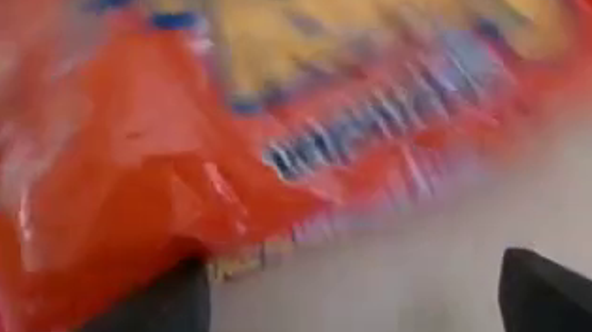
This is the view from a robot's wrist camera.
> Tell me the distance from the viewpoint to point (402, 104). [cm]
Roughly 11.7 cm from the viewpoint.
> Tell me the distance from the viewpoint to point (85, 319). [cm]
Roughly 10.2 cm from the viewpoint.
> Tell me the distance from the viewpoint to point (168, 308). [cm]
Roughly 8.2 cm from the viewpoint.
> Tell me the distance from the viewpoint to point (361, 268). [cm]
Roughly 12.8 cm from the viewpoint.
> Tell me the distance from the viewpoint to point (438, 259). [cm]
Roughly 13.1 cm from the viewpoint.
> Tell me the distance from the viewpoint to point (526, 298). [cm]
Roughly 9.4 cm from the viewpoint.
